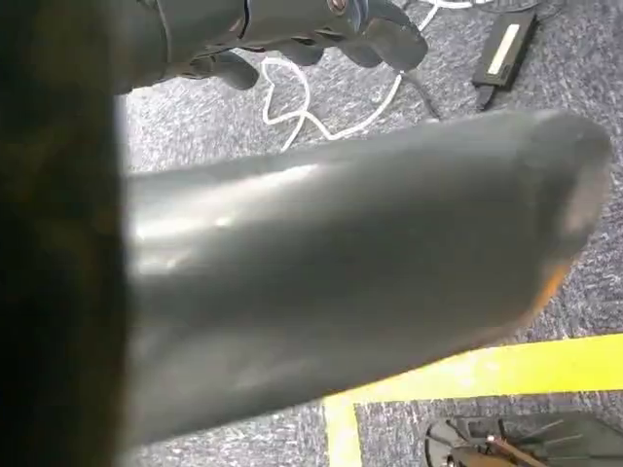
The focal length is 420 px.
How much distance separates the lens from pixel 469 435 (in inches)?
20.40

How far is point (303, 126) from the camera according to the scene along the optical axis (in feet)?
2.769

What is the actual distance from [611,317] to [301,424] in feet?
1.642

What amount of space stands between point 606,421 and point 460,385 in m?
0.164

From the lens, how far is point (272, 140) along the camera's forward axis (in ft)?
2.914

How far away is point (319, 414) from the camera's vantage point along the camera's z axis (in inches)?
27.70

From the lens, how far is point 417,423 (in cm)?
58.7

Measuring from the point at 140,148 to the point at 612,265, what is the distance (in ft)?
3.882

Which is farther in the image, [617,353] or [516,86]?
[516,86]

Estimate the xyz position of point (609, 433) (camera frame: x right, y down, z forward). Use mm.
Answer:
(320, 214, 438)

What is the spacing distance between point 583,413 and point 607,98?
38.2cm

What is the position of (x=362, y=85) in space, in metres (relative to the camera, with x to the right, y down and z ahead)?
(0.095, -0.276, 0.775)

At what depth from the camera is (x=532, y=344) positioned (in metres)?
0.510

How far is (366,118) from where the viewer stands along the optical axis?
2.468 ft

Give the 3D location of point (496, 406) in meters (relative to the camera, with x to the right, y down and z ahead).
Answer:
(0.235, 0.219, 0.522)

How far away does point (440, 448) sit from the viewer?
0.541 m

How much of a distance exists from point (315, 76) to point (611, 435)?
0.751 meters

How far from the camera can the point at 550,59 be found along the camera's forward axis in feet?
1.874

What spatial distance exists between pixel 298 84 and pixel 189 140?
36.5cm
